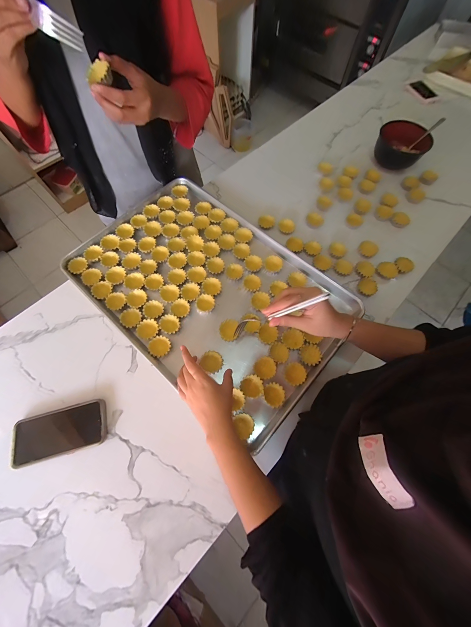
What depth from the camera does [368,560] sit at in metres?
0.140

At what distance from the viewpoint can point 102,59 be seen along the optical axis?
1.147 feet

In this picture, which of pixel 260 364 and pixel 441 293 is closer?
pixel 260 364

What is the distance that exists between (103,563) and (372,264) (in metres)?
0.760

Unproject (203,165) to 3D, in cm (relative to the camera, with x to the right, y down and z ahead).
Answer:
(-26.2, -121.4, 184.6)

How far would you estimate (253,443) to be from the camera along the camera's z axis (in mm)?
416

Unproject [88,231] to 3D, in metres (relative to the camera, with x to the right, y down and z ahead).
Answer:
(-0.993, -0.553, 1.527)

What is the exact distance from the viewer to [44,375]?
461 mm

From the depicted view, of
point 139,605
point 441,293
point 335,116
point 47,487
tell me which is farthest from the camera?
point 441,293

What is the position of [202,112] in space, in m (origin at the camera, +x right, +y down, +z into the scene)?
(-0.084, -0.505, 0.568)

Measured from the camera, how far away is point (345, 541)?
0.152m

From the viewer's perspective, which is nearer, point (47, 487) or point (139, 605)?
point (139, 605)

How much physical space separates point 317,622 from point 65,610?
15.74 inches

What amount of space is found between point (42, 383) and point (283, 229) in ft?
2.086

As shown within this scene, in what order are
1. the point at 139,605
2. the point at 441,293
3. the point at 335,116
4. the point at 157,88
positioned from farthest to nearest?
1. the point at 441,293
2. the point at 335,116
3. the point at 157,88
4. the point at 139,605

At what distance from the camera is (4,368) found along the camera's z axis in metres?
0.460

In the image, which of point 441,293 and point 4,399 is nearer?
point 4,399

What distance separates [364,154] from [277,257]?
0.465 metres

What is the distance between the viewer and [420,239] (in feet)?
1.822

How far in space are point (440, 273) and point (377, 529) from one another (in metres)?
1.735

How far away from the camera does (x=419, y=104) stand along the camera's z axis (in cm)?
73.3

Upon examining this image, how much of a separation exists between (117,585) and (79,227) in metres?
1.797

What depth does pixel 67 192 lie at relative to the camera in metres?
1.529
